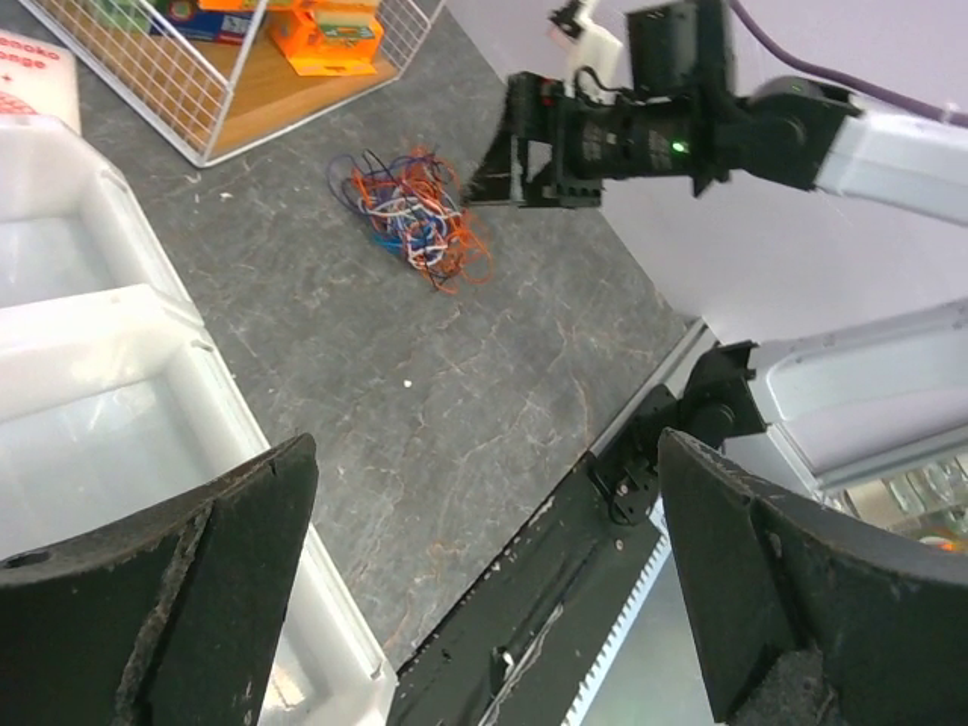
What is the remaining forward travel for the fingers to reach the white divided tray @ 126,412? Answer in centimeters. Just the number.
12.0
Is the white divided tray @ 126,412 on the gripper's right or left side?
left
